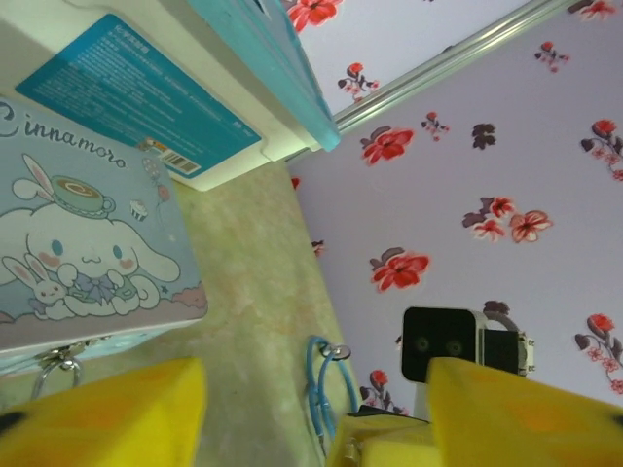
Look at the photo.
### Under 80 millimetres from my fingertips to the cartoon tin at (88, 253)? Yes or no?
no

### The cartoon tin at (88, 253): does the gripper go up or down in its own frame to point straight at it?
down

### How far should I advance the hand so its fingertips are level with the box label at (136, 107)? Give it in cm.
about 25.4 centimetres

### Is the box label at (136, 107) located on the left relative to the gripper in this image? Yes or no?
yes

